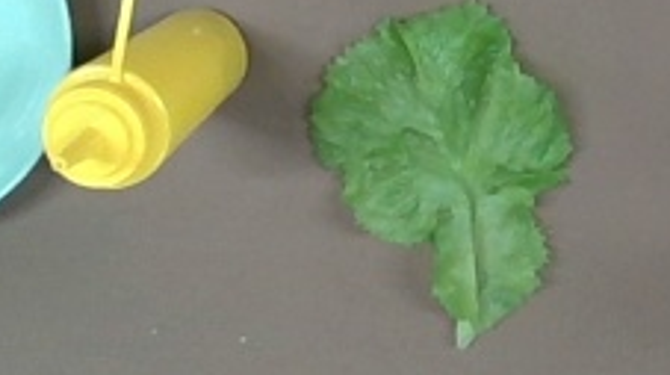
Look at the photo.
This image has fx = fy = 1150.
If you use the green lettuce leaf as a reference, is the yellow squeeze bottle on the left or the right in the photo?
left

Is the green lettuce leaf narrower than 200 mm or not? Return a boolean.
true

